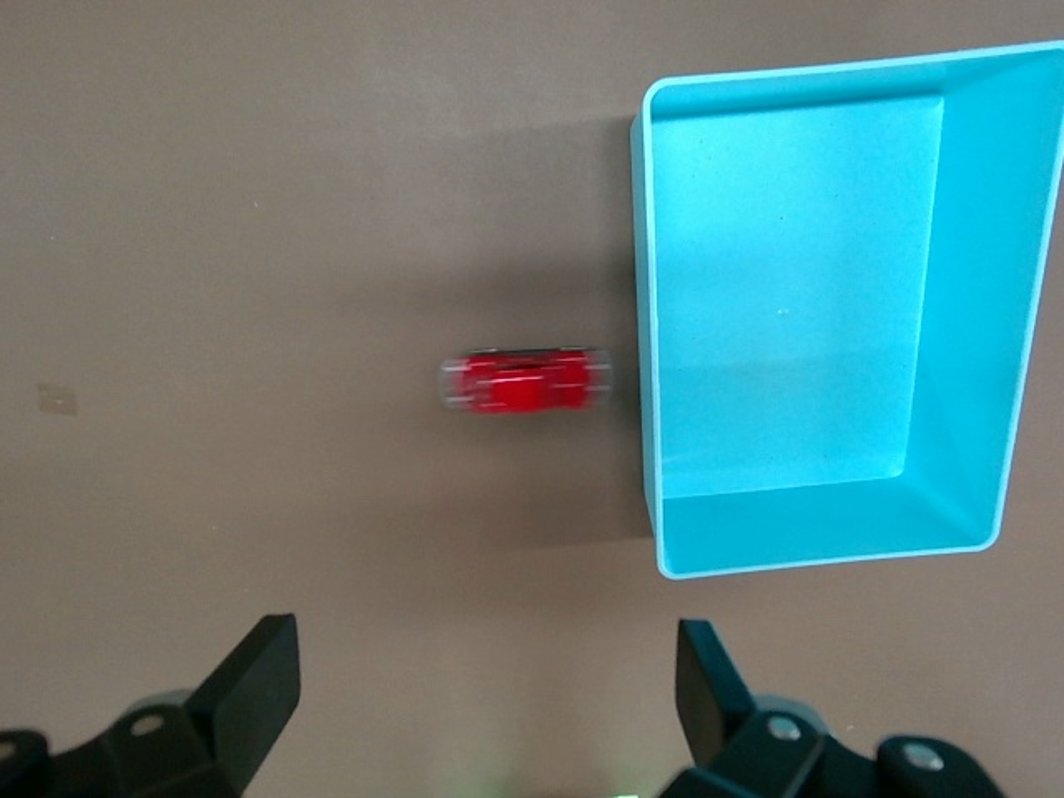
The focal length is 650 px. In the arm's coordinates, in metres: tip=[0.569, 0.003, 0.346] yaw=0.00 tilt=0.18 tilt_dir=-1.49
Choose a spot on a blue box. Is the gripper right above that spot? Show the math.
Blue box: at (645, 333)
Spot straight below the gripper: (510, 348)
Error right in the image ~ 0.093 m
Error up in the image ~ 0.022 m
Image right, in the arm's axes = (cos(yaw), sin(yaw)) = (cos(0.00), sin(0.00)) = (1.000, 0.000)
Image up, in the arm's axes = (-sin(yaw), cos(yaw)) = (0.000, 1.000)
Move = error right * image right + error up * image up = 0.093 * (1.000, 0.000) + 0.022 * (0.000, 1.000) = (0.093, 0.022) m
Target = tip + move = (0.569, 0.003) + (0.093, 0.022) = (0.662, 0.025) m
Length of the move = sqrt(0.093**2 + 0.022**2) = 0.096 m
Lined up (within 0.02 m)? 0.096 >= 0.02, so no
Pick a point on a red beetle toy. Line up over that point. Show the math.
Red beetle toy: at (524, 381)
Spot straight below the gripper: (510, 348)
Error right in the image ~ 0.010 m
Error up in the image ~ -0.017 m
Image right, in the arm's axes = (cos(yaw), sin(yaw)) = (cos(0.00), sin(0.00)) = (1.000, 0.000)
Image up, in the arm's axes = (-sin(yaw), cos(yaw)) = (0.000, 1.000)
Move = error right * image right + error up * image up = 0.010 * (1.000, 0.000) + (-0.017) * (0.000, 1.000) = (0.010, -0.017) m
Target = tip + move = (0.569, 0.003) + (0.010, -0.017) = (0.579, -0.014) m
Length of the move = sqrt(0.010**2 + (-0.017)**2) = 0.01972 m
Lined up before moving (within 0.02 m)? 0.01972 < 0.02, so yes
